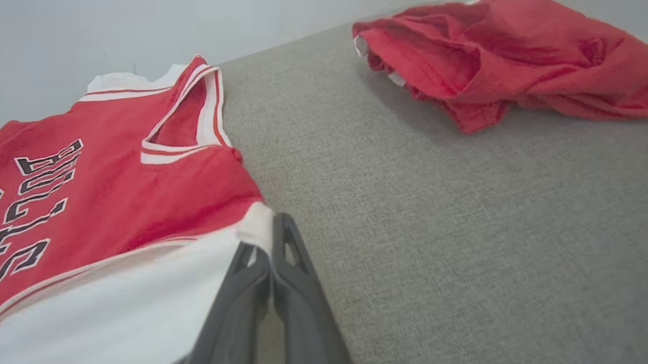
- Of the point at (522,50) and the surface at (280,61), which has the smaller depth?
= point at (522,50)
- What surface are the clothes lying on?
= a grey fabric-like surface
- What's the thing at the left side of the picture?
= It's a red sleeveless jersey with white trim and black lettering.
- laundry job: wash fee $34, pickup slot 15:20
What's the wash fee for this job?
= $34
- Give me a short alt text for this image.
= A dark gripper holds the edge of a garment, with another piece of red fabric bunched up farther back.
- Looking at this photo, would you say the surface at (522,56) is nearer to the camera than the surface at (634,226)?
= Nope.
